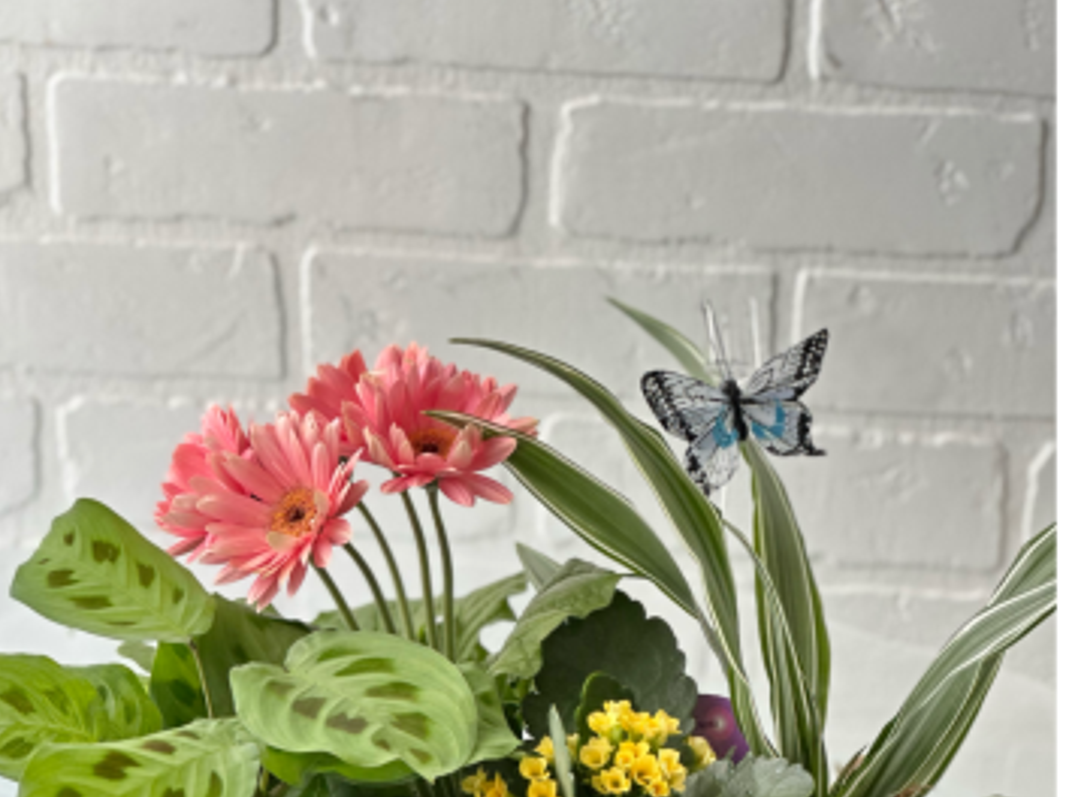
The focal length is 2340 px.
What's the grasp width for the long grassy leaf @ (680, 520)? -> Just about 1.5 centimetres.
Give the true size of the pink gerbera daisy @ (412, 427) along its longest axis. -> Estimated 7.6 centimetres.
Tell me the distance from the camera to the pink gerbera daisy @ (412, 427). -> Roughly 86.4 centimetres from the viewpoint.
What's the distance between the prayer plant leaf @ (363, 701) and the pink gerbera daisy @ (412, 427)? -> Estimated: 13.1 centimetres.
